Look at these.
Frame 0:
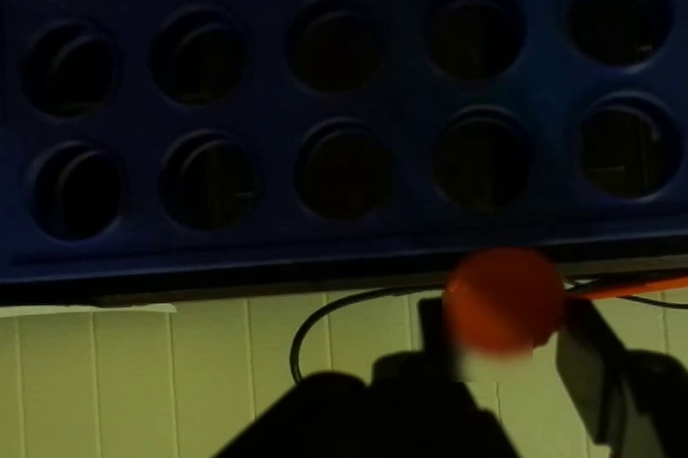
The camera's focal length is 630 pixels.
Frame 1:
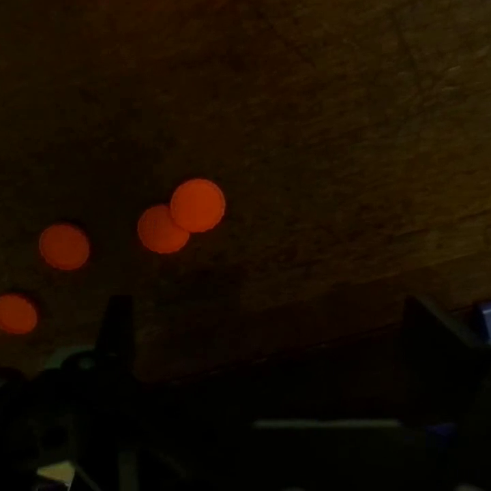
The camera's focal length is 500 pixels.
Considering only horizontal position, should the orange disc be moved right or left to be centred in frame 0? left
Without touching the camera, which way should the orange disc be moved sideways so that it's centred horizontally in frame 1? right
